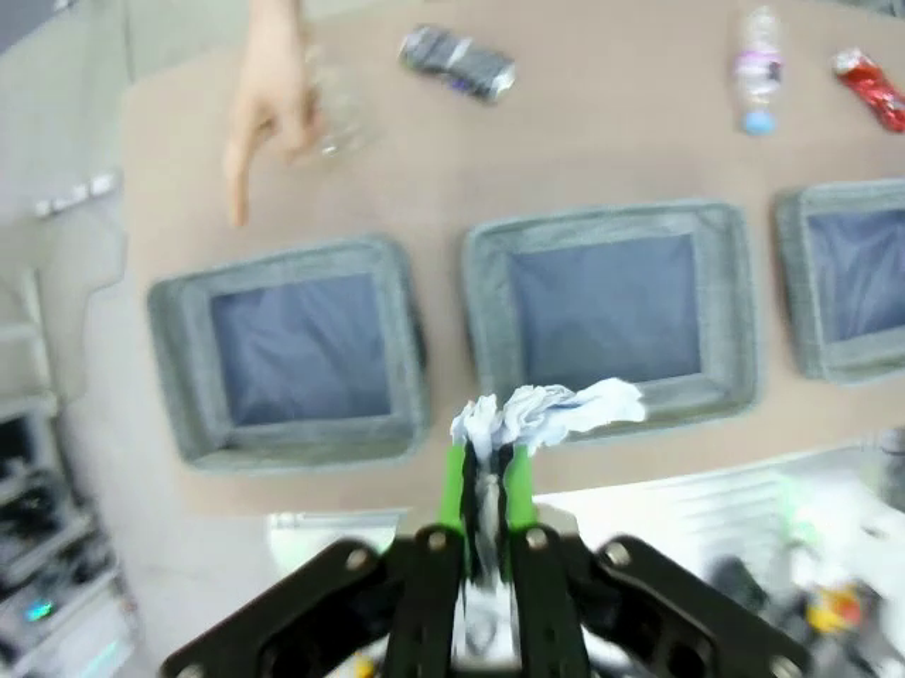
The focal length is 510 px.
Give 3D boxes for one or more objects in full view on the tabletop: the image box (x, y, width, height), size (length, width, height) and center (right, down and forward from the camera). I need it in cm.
- clear plastic bottle: [734, 6, 48, 130], [19.3, 5.9, 5.1], [35.0, -32.0, 45.8] cm
- gray fabric basket: [464, 202, 295, 239], [28.9, 23.4, 7.1], [16.7, -1.5, 50.1] cm
- gray fabric basket: [148, 237, 280, 235], [29.9, 22.9, 8.6], [-17.7, 2.3, 52.9] cm

